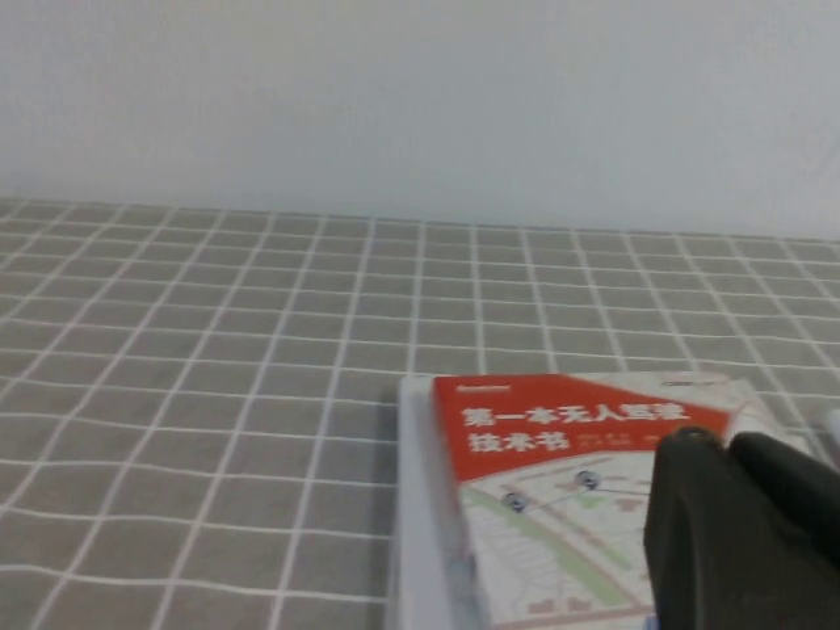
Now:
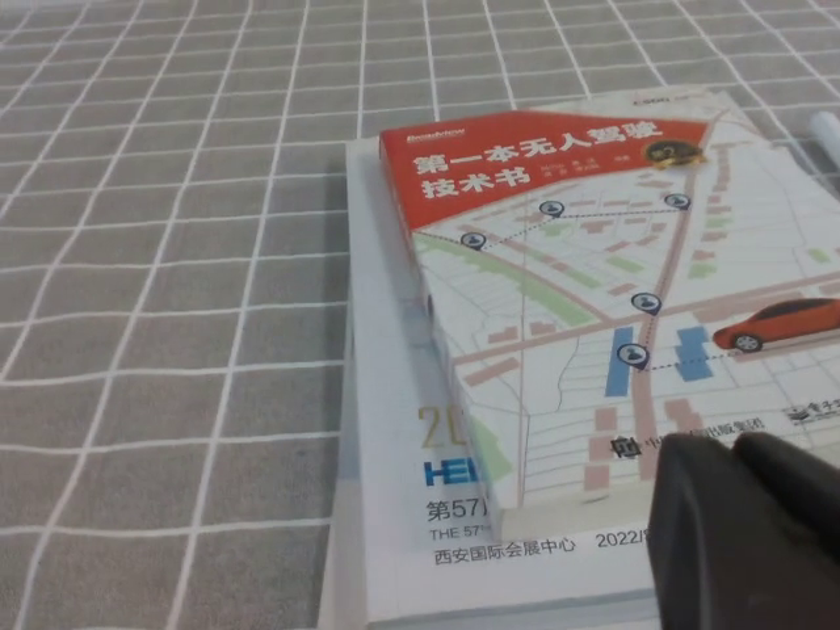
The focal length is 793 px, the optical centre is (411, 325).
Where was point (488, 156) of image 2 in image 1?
[530, 417]
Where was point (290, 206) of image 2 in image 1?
[345, 431]
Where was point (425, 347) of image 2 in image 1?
[466, 602]
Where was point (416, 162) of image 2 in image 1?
[465, 412]
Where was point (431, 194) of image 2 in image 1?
[477, 448]
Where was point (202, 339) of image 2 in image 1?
[255, 558]
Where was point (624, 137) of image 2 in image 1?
[654, 416]
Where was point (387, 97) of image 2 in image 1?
[438, 334]
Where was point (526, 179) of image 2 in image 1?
[565, 445]
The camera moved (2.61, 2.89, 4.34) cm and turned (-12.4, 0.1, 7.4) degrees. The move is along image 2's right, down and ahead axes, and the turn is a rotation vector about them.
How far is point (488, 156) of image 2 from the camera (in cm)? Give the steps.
Same point in image 1: (530, 417)
Lens distortion: small
Corrected for the turn = (530, 417) rotated by (12.4, -0.1, -7.4) degrees = (528, 229)
Parallax in y = 229 − 156 = 73 px
Pixels from centre = 229 − 325 = -96 px
Depth = (focal length × move down − pixels from centre × move ahead) / parallax = (793 × 2.89 − (-96) × 4.34) / 73 = (2291.77 − (-416.64)) / 73 = 2708.41 / 73 = 37.1 cm
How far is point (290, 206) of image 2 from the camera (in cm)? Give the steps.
Same point in image 1: (345, 431)
Lens distortion: small
Corrected for the turn = (345, 431) rotated by (12.4, -0.1, -7.4) degrees = (347, 267)
Parallax in y = 267 − 206 = 61 px
Pixels from centre = 267 − 325 = -58 px
Depth = (focal length × move down − pixels from centre × move ahead) / parallax = (793 × 2.89 − (-58) × 4.34) / 61 = (2291.77 − (-251.72)) / 61 = 2543.49 / 61 = 41.7 cm
